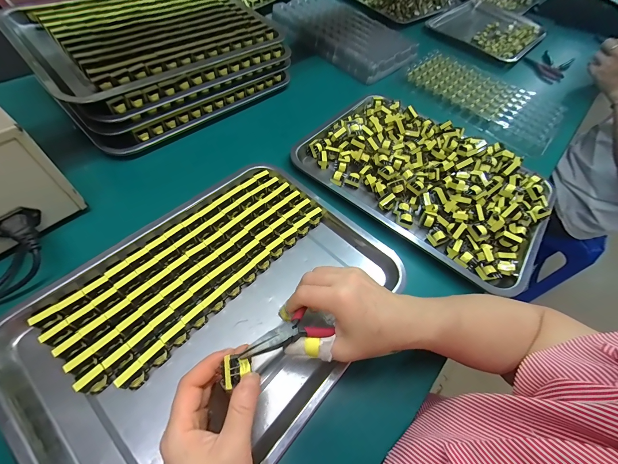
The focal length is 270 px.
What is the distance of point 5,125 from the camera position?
26.2cm

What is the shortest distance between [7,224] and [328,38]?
2.224ft

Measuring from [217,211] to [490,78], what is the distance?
0.733m

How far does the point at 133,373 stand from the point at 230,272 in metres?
0.132

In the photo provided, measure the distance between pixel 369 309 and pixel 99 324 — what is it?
274 millimetres

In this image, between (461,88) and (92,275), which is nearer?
(92,275)

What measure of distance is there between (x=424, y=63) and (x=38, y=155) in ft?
2.501

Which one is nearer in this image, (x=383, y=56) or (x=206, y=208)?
(x=206, y=208)

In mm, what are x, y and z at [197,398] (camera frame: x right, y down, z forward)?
(-86, 128, 212)

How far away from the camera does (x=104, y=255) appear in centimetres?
33.9

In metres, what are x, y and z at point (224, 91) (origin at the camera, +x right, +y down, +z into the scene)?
(-0.158, -0.261, 0.512)

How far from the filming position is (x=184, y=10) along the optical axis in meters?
0.506

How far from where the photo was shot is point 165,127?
1.534ft

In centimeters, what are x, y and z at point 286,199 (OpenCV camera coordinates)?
(-3.3, -4.7, 39.8)

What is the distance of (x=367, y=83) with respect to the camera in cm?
63.9

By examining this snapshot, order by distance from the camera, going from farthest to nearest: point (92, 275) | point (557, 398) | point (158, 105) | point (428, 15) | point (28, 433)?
point (428, 15), point (158, 105), point (92, 275), point (28, 433), point (557, 398)

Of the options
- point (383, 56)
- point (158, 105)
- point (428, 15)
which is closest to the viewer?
point (158, 105)

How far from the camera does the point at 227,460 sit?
0.182 m

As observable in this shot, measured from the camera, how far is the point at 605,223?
0.750 m

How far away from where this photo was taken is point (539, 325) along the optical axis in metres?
0.286

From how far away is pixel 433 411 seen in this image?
278 mm

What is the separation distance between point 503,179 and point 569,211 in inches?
21.56

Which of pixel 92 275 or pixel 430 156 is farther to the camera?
pixel 430 156
